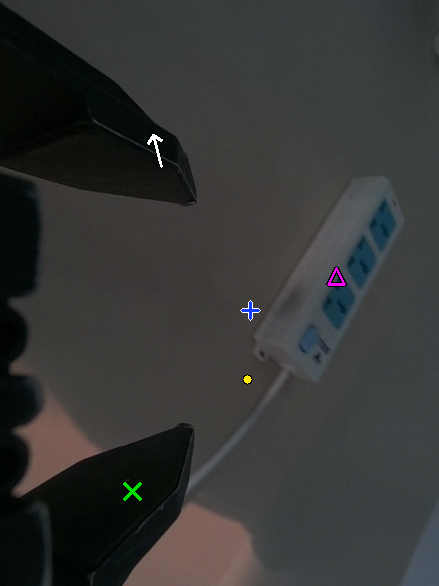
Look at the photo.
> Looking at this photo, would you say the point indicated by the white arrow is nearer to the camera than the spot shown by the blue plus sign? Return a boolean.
true
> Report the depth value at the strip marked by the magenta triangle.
277 mm
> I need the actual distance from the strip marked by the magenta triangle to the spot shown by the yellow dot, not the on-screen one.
106 mm
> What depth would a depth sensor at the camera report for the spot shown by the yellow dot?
286 mm
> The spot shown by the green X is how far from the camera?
73 mm
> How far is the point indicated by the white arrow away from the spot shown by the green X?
71 mm
